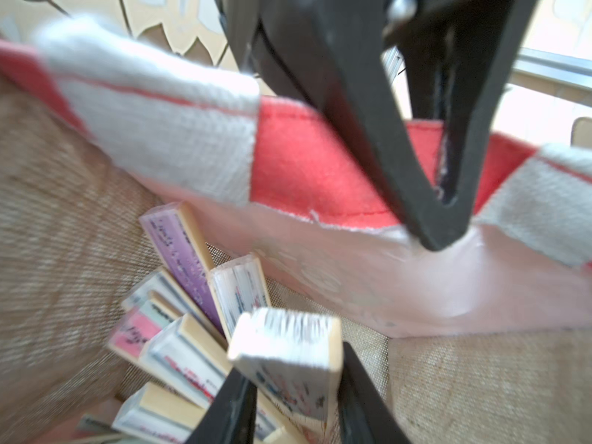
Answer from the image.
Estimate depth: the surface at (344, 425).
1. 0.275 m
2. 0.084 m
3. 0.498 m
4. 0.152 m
2.
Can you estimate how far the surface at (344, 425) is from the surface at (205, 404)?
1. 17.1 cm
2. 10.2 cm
2.
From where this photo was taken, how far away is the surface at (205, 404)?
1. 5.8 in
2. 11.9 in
1.
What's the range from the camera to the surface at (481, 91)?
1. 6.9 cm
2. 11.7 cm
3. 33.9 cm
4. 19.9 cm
1.
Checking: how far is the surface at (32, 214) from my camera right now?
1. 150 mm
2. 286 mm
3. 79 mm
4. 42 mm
3.
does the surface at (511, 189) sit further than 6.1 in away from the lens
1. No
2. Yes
1.
